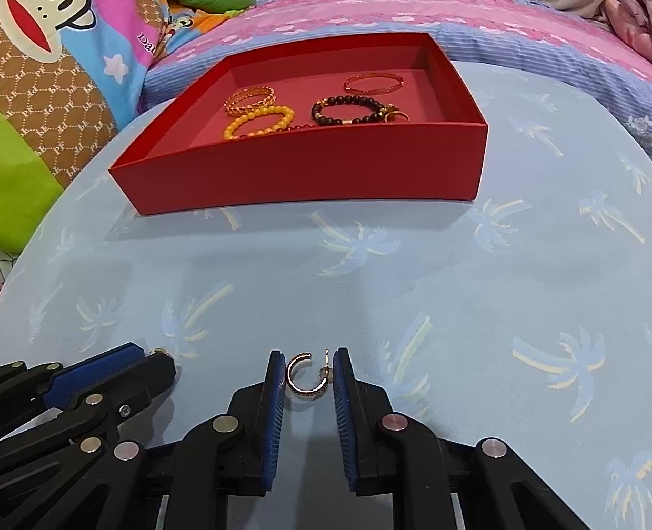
[request] Which of the surface at (43, 355) and the surface at (540, 313) is the camera farther from? Tell me briefly.
[reply] The surface at (43, 355) is deeper.
[request] how much further is the surface at (449, 321) than the surface at (73, 449) from the cam
Tell me briefly.
[reply] Estimated 0.081 m.
[request] What's the depth of the surface at (221, 357) in this frame? Tell me briefly.
[reply] It's roughly 0.144 m from the lens.
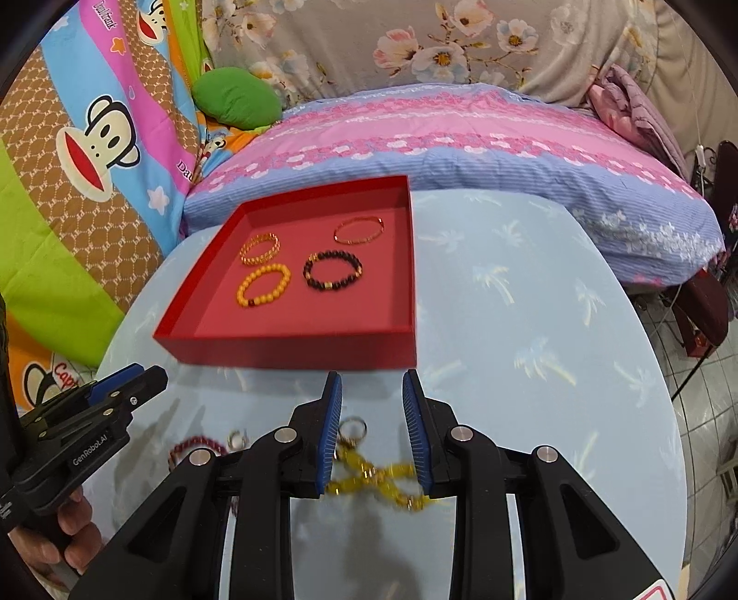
[request] Which of the surface at (473, 467) and the surface at (382, 543) is the camera farther from? Tell me briefly.
[reply] The surface at (382, 543) is deeper.
[request] how much further is the surface at (167, 112) than the surface at (520, 236) from the cam
Tell me briefly.
[reply] Estimated 0.127 m.
[request] What's the depth of the surface at (205, 305) in this frame? Tell me briefly.
[reply] It's roughly 0.297 m from the lens.
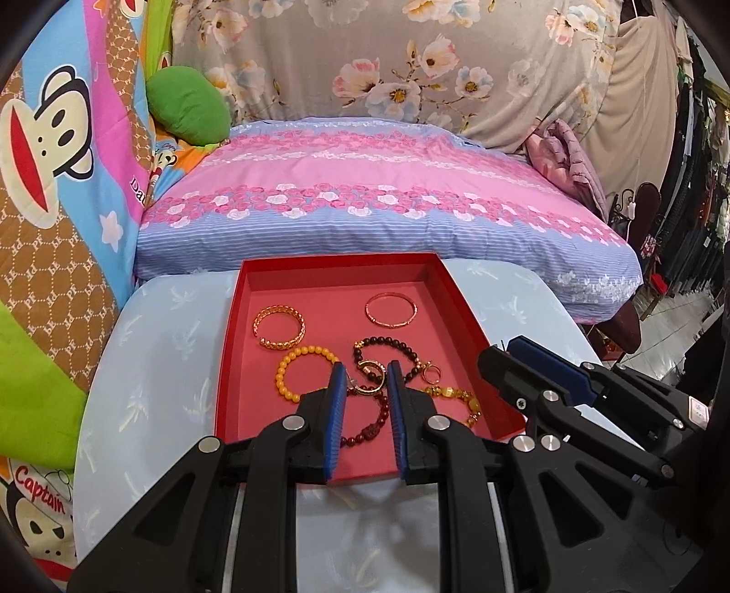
[request] Which of the surface at (556, 325) and the surface at (440, 353) is the camera farther from? Tell me briefly.
[reply] The surface at (556, 325) is deeper.
[request] how much further is the surface at (483, 271) than the surface at (458, 330) from the cam
Tell me briefly.
[reply] Estimated 0.117 m.
[request] What's the depth of the surface at (131, 224) in this frame? Tell me briefly.
[reply] It's roughly 0.327 m from the lens.
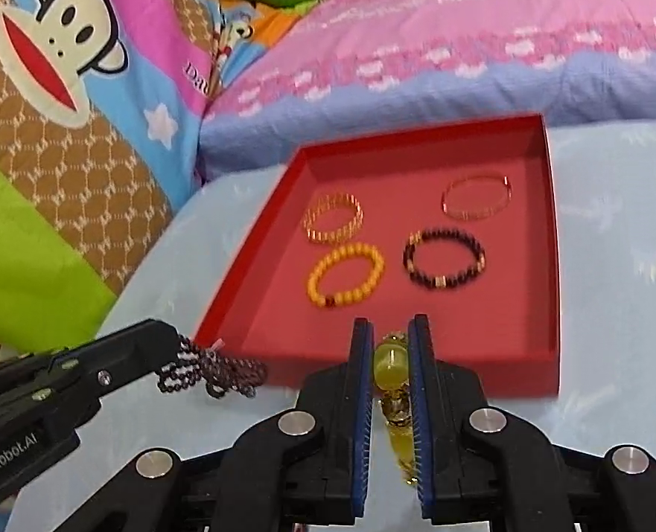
[request] Which of the surface at (274, 286) and the surface at (489, 234) is the camera farther from? Tell me briefly.
[reply] The surface at (274, 286) is deeper.
[request] how much further is the surface at (29, 3) than the surface at (214, 498) from the cam
Tell me briefly.
[reply] Estimated 0.337 m.
[request] What's the depth of the surface at (626, 174) in this frame? Tell me briefly.
[reply] It's roughly 0.322 m from the lens.
